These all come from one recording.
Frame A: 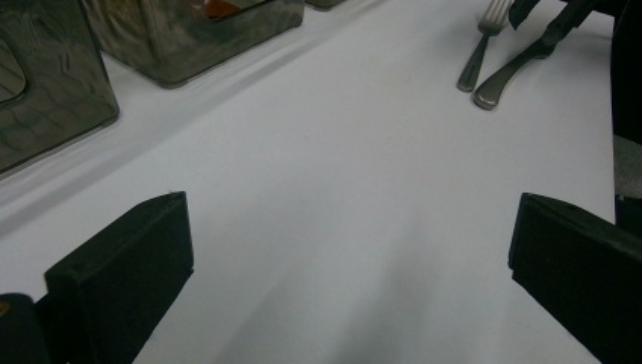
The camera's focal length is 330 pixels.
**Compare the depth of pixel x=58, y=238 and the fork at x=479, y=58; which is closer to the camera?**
pixel x=58, y=238

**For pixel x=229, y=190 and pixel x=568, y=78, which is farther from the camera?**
pixel x=568, y=78

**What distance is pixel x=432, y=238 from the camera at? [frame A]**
about 16.2 centimetres

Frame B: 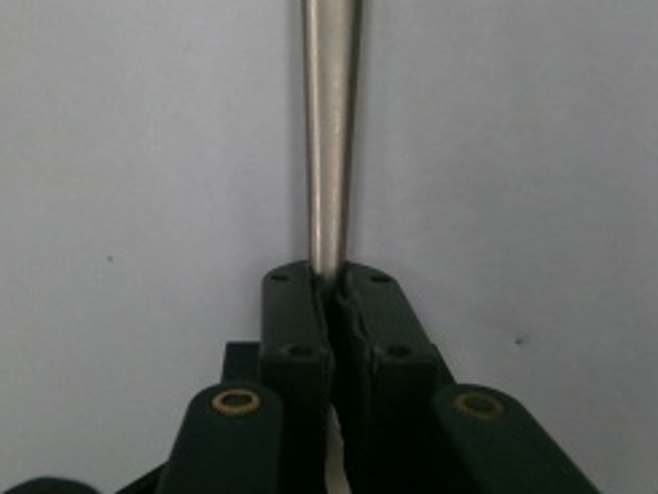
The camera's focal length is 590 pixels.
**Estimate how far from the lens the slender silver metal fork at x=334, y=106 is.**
about 10.0 centimetres

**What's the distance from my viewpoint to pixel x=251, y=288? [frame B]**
about 10.7 centimetres

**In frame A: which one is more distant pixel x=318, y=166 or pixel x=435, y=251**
pixel x=318, y=166

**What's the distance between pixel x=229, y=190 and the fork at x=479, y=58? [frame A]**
about 25.1 centimetres

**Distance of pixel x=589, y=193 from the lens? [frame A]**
about 20.0 centimetres

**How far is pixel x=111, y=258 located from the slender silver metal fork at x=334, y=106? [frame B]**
about 4.8 centimetres

